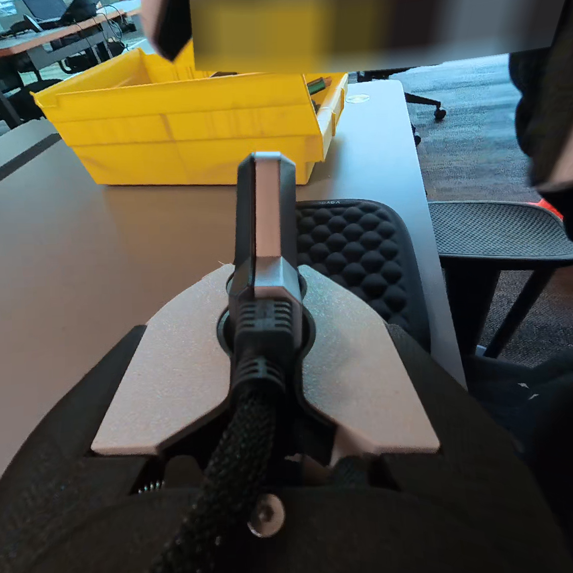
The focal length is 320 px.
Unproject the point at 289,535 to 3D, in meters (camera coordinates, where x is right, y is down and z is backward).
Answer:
(0.000, 0.036, -0.047)

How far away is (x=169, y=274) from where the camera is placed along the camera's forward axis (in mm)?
262

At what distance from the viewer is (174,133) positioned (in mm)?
313

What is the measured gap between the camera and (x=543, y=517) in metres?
0.054

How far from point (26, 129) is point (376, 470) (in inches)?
34.35

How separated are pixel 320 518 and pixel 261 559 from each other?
0.010 m

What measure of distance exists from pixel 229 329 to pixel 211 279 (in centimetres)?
2.5

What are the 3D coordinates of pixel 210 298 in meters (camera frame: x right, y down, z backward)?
(-0.025, 0.004, -0.104)

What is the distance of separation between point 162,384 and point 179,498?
1.13 inches

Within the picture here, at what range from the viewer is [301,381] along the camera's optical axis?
76mm

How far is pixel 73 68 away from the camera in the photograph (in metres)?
3.026

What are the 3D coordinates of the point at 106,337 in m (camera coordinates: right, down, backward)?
(-0.128, 0.036, -0.221)

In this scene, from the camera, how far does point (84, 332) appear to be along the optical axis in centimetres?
22.7

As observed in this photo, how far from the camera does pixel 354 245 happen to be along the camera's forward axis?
0.231 metres

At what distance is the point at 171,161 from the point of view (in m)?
0.340

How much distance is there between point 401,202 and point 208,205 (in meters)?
0.186

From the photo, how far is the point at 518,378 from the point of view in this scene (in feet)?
0.951

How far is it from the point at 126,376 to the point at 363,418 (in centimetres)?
5.5
